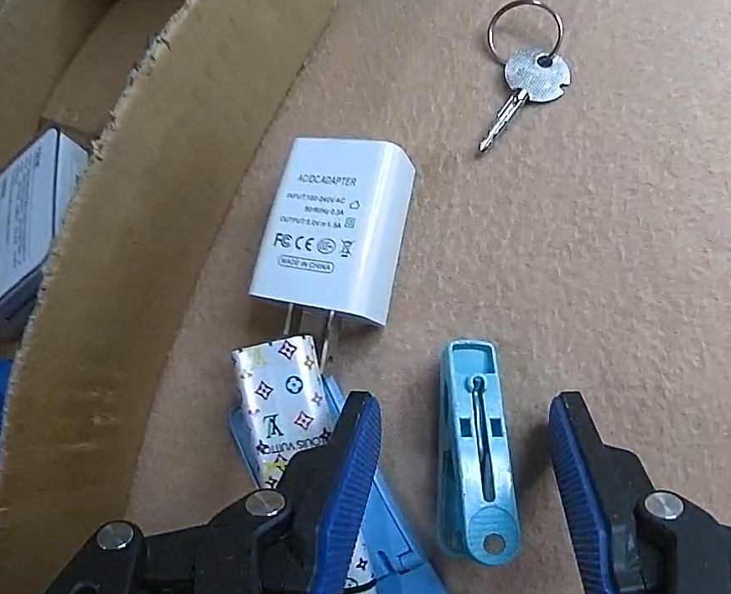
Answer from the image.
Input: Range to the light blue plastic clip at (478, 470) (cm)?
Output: 10.9 cm
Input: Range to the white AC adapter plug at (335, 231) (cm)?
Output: 13.2 cm
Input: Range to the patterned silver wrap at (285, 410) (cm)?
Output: 12.7 cm
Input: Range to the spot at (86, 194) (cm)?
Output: 10.7 cm
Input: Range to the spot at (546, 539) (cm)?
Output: 11.9 cm
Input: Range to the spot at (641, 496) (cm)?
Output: 7.2 cm
